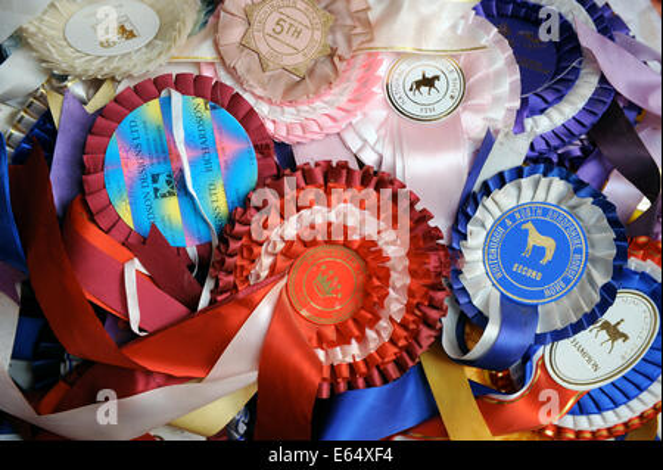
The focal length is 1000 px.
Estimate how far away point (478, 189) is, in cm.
59.9
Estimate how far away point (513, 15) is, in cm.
64.9
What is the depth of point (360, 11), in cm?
59.7
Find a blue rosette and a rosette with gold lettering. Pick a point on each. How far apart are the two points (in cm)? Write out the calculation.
Blue rosette: at (531, 264), depth ~ 59.3 cm
Rosette with gold lettering: at (335, 286), depth ~ 57.0 cm
Offset in the image plane ~ 11.7 cm
Depth offset = 59.3 - 57.0 = 2.3 cm
Straight-line distance = sqrt(offset in the image plane**2 + depth offset**2) = sqrt(11.7**2 + 2.3**2) = 11.9 cm
